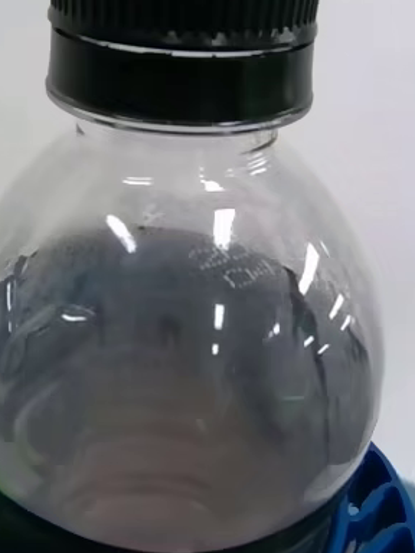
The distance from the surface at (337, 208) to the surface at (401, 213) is 0.06 m.
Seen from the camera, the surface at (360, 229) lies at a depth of 0.49 m.
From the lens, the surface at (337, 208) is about 0.47 m away.
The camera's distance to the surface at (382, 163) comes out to 0.48 m.
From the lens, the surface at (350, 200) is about 0.48 m away.
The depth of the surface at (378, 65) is 0.45 m.
